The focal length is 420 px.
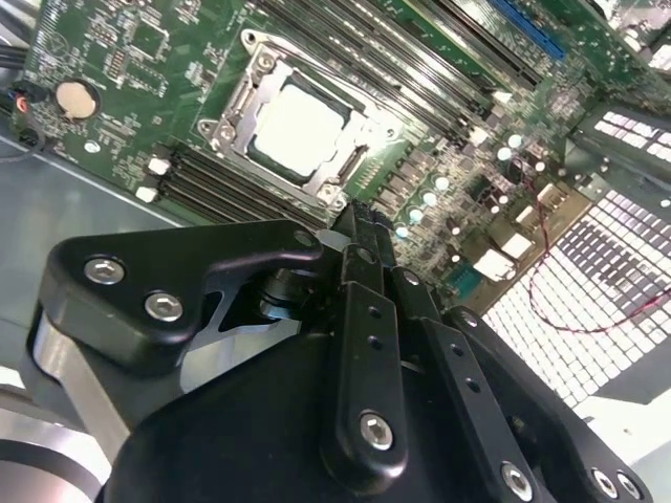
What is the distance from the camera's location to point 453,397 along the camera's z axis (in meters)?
0.08

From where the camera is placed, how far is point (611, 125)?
0.755ft

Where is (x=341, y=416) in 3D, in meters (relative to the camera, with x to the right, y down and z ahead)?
(0.001, 0.025, 0.062)

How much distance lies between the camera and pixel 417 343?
0.10 meters

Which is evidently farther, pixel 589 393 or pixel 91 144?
pixel 91 144

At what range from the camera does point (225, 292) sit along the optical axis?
9.2 cm

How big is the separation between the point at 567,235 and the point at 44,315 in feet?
0.86

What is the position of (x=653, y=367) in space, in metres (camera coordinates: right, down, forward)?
(0.135, 0.050, 0.174)

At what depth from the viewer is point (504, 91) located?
0.22m

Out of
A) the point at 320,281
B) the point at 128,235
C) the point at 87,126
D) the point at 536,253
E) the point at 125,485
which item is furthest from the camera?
the point at 536,253

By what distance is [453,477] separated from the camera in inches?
2.67

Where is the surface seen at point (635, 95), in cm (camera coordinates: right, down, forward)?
(15.0, -7.7, 20.4)

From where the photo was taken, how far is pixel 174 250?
8.3 cm

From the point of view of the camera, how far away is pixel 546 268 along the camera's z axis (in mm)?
250

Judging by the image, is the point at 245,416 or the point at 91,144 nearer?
the point at 245,416

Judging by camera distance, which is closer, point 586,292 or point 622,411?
point 622,411

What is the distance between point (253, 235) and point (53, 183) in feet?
0.64

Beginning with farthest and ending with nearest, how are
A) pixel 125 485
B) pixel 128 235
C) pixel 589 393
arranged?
pixel 589 393, pixel 128 235, pixel 125 485

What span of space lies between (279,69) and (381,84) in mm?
57

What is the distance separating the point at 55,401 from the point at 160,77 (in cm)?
20.0

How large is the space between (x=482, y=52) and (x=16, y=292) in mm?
337

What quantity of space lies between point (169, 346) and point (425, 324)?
58 mm

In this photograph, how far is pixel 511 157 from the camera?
10.24 inches
